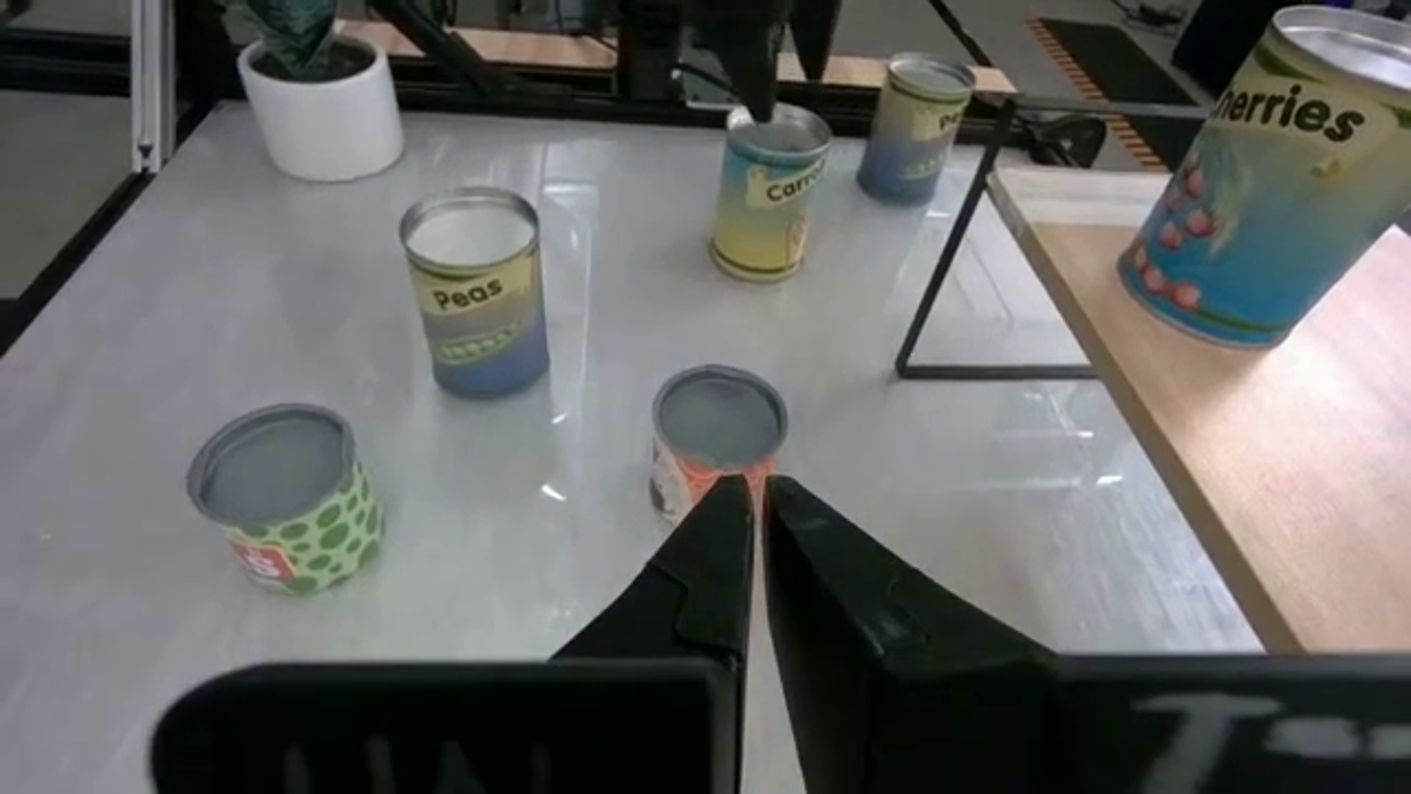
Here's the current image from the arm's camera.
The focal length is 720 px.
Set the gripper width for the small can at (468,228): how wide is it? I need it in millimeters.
about 61 millimeters

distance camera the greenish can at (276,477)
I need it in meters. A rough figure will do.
about 0.30 meters

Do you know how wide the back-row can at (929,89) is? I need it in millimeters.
about 60 millimeters

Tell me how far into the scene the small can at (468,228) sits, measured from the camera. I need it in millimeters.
about 353 millimeters

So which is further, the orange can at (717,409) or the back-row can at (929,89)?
the back-row can

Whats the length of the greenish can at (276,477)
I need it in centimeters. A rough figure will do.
about 8 centimeters

